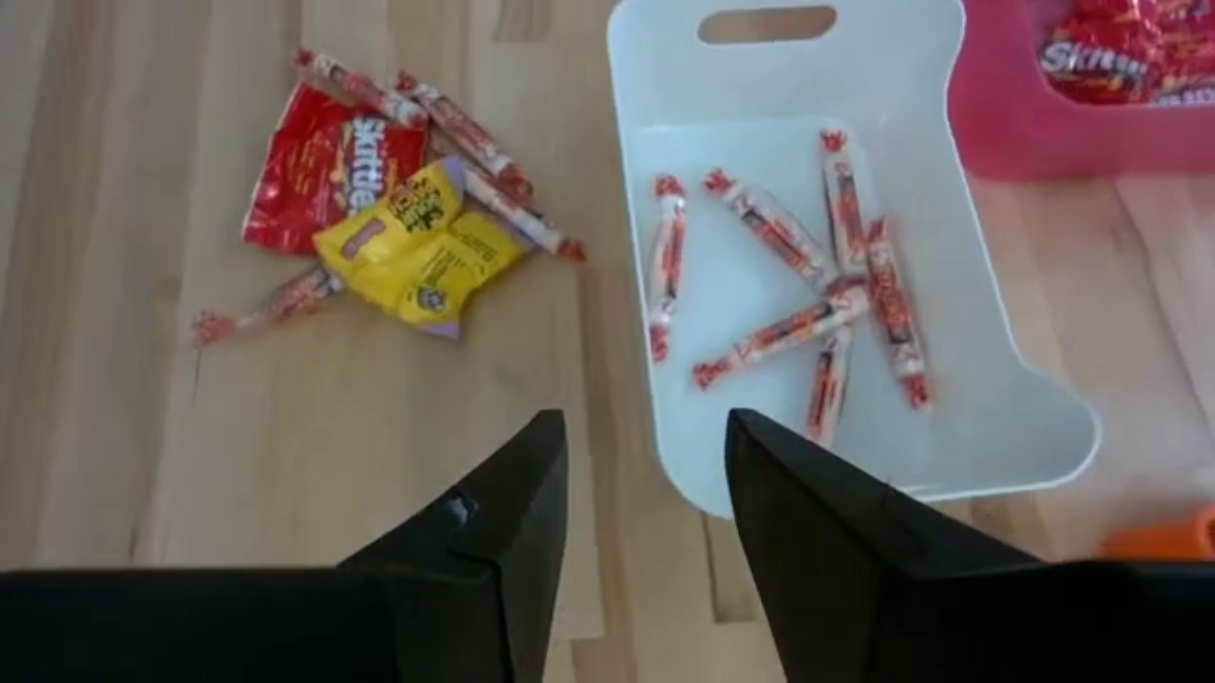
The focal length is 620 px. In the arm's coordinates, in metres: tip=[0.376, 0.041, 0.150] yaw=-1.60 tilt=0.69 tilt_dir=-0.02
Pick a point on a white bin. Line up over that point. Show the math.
White bin: at (724, 105)
Where the gripper would land: (635, 504)
Offset right in the image ≈ 0.045 m
Offset up in the image ≈ 0.181 m
Image right, in the arm's axes = (cos(yaw), sin(yaw)) = (cos(-1.60), sin(-1.60)) = (-0.029, -1.000)
Image up, in the arm's axes = (-sin(yaw), cos(yaw)) = (1.000, -0.029)
Move = offset right × image right + offset up × image up = 0.045 × (-0.029, -1.000) + 0.181 × (1.000, -0.029) = (0.180, -0.050) m
New position = tip + move = (0.376, 0.041) + (0.180, -0.050) = (0.556, -0.009) m
Distance to move = √(0.180² + (-0.050)²) = 0.187 m
Lined up before moving (within 0.02 m)? 0.187 ≥ 0.02, so no
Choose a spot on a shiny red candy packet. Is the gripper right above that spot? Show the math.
Shiny red candy packet: at (338, 158)
Where the gripper would land: (635, 504)
Offset right in the image ≈ -0.134 m
Offset up in the image ≈ 0.152 m
Image right, in the arm's axes = (cos(yaw), sin(yaw)) = (cos(-1.60), sin(-1.60)) = (-0.029, -1.000)
Image up, in the arm's axes = (-sin(yaw), cos(yaw)) = (1.000, -0.029)
Move = offset right × image right + offset up × image up = -0.134 × (-0.029, -1.000) + 0.152 × (1.000, -0.029) = (0.156, 0.130) m
New position = tip + move = (0.376, 0.041) + (0.156, 0.130) = (0.532, 0.171) m
Distance to move = √(0.156² + 0.130²) = 0.203 m
Lined up (within 0.02 m)? 0.203 ≥ 0.02, so no
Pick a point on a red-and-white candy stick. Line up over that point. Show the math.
Red-and-white candy stick: at (817, 321)
Where the gripper would land: (635, 504)
Offset right in the image ≈ 0.076 m
Offset up in the image ≈ 0.071 m
Image right, in the arm's axes = (cos(yaw), sin(yaw)) = (cos(-1.60), sin(-1.60)) = (-0.029, -1.000)
Image up, in the arm's axes = (-sin(yaw), cos(yaw)) = (1.000, -0.029)
Move = offset right × image right + offset up × image up = 0.076 × (-0.029, -1.000) + 0.071 × (1.000, -0.029) = (0.069, -0.078) m
New position = tip + move = (0.376, 0.041) + (0.069, -0.078) = (0.445, -0.037) m
Distance to move = √(0.069² + (-0.078)²) = 0.104 m
Lined up before moving (within 0.02 m)? 0.104 ≥ 0.02, so no
